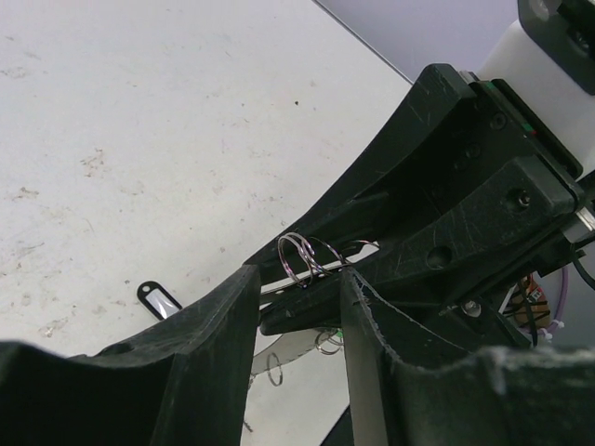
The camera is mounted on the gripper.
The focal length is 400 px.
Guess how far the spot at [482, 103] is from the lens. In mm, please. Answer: About 143 millimeters.
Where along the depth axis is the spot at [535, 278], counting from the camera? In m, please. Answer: About 0.548 meters.
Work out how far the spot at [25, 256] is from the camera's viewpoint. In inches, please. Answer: About 13.8 inches.
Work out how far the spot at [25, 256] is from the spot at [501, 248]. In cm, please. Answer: About 37.2 centimeters.
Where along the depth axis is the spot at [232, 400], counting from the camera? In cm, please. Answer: About 9.9 centimeters.
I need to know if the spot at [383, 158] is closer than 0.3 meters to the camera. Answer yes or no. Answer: Yes.
